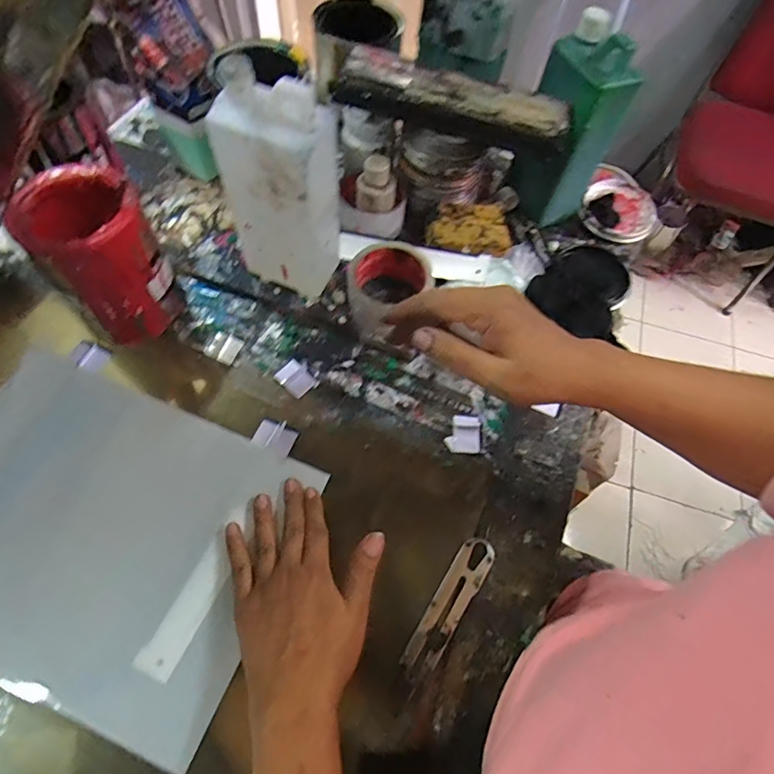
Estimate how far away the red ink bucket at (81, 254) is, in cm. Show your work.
Edge pixels: (37, 175), (169, 326)
True size across the view ≈ 20.3 cm
Size in pixels = √((169 - 37)² + (326 - 175)²) = 201 px
Focal length ≈ 480 px
Distance from the camera = focal length × true size / size in pixels = 480 × 20.3 / 201 = 48.5 cm
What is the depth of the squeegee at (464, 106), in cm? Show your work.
Edge pixels: (336, 69), (569, 135)
True size across the view ≈ 25.7 cm
Size in pixels = √((569 - 336)² + (135 - 69)²) = 242 px
Distance from the camera = focal length × true size / size in pixels = 480 × 25.7 / 242 = 51.0 cm
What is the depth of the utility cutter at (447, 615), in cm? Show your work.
Edge pixels: (486, 540), (409, 675)
True size across the view ≈ 13.7 cm
Size in pixels = √((486 - 409)² + (675 - 540)²) = 155 px
Distance from the camera = focal length × true size / size in pixels = 480 × 13.7 / 155 = 42.4 cm
